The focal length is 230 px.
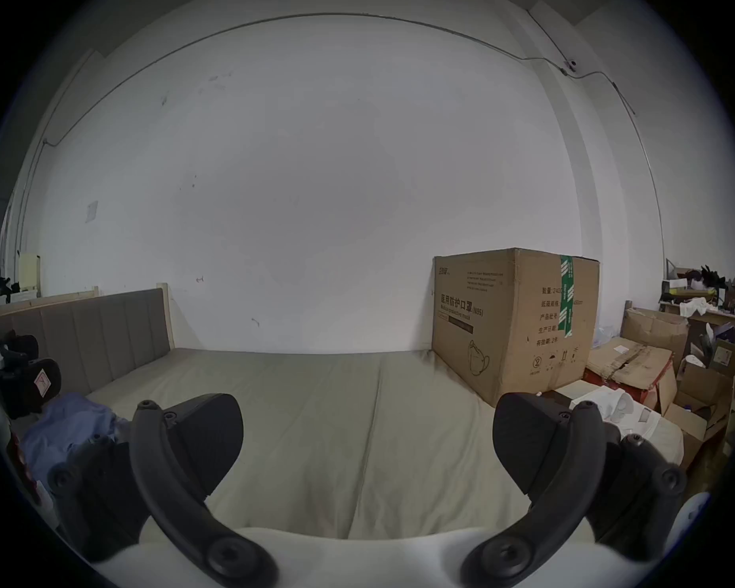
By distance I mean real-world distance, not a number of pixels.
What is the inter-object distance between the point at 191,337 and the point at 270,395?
0.766 meters

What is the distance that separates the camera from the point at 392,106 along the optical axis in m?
0.998

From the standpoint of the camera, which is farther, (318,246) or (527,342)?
(318,246)

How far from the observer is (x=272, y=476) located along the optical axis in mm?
334

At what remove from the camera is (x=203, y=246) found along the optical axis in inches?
38.41

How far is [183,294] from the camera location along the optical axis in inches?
38.73

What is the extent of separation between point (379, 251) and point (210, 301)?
3.055 feet

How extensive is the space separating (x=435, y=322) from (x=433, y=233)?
45.9 centimetres

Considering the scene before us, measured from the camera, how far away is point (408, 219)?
1086 mm

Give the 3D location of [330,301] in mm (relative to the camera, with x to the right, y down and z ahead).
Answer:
(-183, 35, 1086)

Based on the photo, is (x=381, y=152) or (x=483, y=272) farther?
(x=381, y=152)

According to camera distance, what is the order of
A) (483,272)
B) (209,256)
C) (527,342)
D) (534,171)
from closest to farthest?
(527,342) → (483,272) → (209,256) → (534,171)

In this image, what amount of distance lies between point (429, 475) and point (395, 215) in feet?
3.454

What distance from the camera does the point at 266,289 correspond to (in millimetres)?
1044

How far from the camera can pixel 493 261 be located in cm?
63.4

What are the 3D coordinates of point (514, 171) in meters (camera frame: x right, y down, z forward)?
(0.960, -0.795, 1.121)

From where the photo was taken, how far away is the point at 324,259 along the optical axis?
1.062 meters

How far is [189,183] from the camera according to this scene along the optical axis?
916 millimetres

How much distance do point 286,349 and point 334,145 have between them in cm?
108.3

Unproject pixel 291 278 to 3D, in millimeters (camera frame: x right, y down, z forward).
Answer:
(-367, -75, 1054)

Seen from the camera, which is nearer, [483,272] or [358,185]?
[483,272]

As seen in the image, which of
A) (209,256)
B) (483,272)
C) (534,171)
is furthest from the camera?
(534,171)

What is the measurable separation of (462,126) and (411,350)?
1375 millimetres
